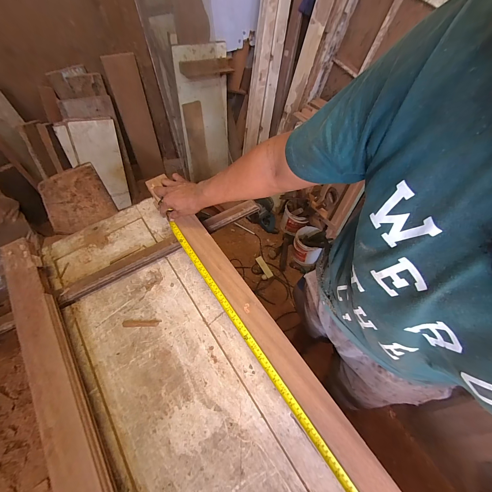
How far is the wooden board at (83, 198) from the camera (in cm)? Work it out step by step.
Endpoints: (46, 212), (105, 186)
True size: about 23.2 cm
Size in pixels = sqrt((105 - 46)^2 + (212 - 186)^2) = 64 px
Focal length: about 240 px
Distance from the camera = focal length * true size / size in pixels = 240 * 23.2 / 64 = 87.0 cm
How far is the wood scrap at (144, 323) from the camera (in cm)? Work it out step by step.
Endpoints: (122, 323), (159, 323)
True size: about 9.6 cm
Size in pixels = 159 - 122 = 37 px
Distance from the camera = focal length * true size / size in pixels = 240 * 9.6 / 37 = 62.3 cm
